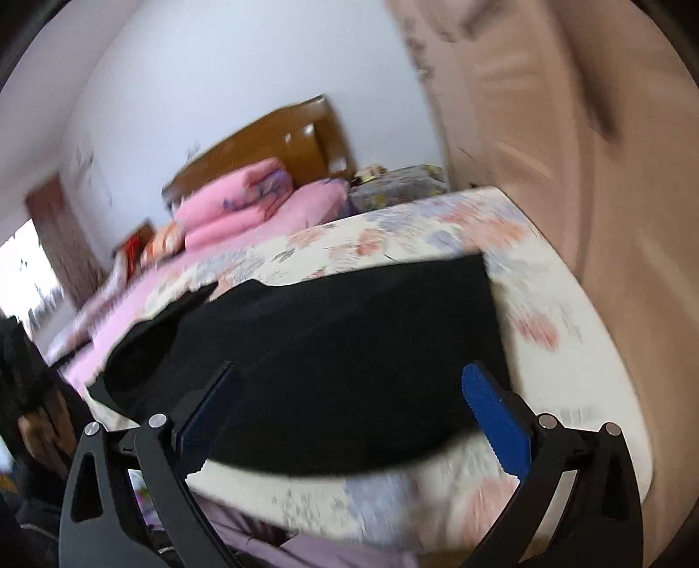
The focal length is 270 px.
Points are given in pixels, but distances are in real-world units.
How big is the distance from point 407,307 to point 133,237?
3648 millimetres

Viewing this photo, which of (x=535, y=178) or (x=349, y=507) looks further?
(x=535, y=178)

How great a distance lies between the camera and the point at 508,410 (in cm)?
7.1

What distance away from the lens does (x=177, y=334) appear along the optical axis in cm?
42.5

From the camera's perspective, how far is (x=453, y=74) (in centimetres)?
47.5

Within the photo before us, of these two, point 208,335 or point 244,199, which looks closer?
point 208,335

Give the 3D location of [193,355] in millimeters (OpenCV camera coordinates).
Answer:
(-246, 103, 356)

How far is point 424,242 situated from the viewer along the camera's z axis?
1.338 feet

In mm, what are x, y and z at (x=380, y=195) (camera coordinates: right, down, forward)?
(156, -529, 1439)

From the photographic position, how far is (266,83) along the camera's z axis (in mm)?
1412

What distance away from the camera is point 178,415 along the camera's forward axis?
2.62 inches

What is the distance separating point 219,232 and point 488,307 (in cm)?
148.8

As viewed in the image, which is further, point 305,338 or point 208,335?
point 208,335

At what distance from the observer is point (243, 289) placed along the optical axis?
1.461ft

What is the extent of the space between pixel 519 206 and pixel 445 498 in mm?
462

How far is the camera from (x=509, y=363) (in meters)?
0.201

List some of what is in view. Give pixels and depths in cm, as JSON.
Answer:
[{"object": "pants", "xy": [350, 350], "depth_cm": 25.5}]

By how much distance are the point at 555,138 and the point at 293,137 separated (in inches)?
66.91
